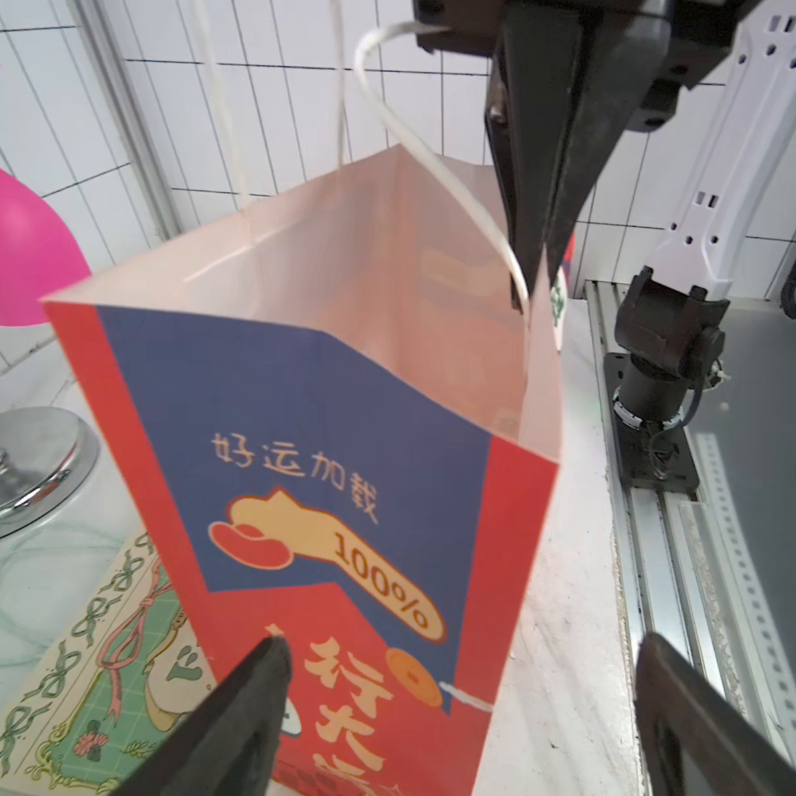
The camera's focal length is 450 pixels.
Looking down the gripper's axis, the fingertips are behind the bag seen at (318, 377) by 2.4 cm.
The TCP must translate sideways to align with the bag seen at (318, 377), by 2.7 cm to the left.
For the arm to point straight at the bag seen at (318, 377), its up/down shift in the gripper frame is 4.9 cm up.
